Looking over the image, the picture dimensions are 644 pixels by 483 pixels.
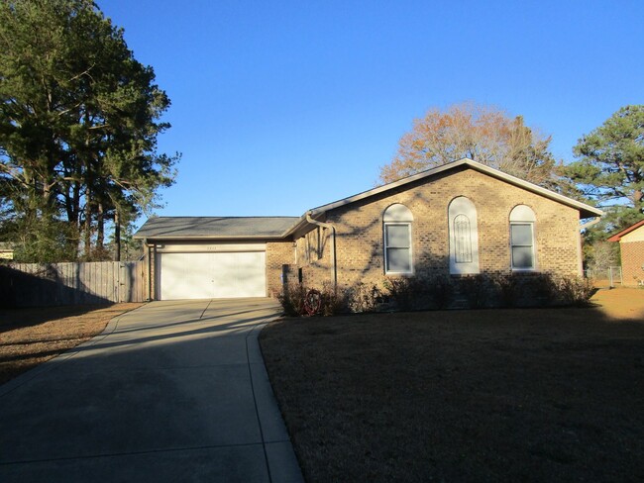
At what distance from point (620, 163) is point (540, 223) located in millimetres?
28588

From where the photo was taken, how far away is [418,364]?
710cm

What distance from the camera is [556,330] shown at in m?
10.1

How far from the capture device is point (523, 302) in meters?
15.8

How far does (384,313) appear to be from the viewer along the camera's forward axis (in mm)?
14227

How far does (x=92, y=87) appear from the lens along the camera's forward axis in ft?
79.4

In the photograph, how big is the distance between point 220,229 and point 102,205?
972 centimetres

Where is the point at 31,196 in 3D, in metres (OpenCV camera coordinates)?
(-14.84, -2.30, 25.39)

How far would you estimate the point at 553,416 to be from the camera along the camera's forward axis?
190 inches

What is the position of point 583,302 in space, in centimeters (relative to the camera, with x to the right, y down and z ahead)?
(794, 185, 1514)

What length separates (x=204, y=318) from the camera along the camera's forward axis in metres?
13.7

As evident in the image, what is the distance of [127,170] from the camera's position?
25.2m

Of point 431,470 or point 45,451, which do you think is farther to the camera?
point 45,451

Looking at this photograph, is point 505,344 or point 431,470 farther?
point 505,344

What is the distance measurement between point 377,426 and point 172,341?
6.07 m

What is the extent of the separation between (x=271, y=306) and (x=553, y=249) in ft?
31.3

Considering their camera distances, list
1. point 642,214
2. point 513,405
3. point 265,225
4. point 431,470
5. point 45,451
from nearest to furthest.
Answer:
point 431,470 → point 45,451 → point 513,405 → point 265,225 → point 642,214

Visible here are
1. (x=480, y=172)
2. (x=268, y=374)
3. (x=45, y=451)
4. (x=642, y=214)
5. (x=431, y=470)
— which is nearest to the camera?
(x=431, y=470)

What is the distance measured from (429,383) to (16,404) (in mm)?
4836

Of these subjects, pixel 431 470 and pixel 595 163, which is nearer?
pixel 431 470

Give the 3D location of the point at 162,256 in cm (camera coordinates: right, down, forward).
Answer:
(-695, 67, 2175)

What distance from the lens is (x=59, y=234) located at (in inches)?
952

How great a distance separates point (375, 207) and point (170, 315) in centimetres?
695
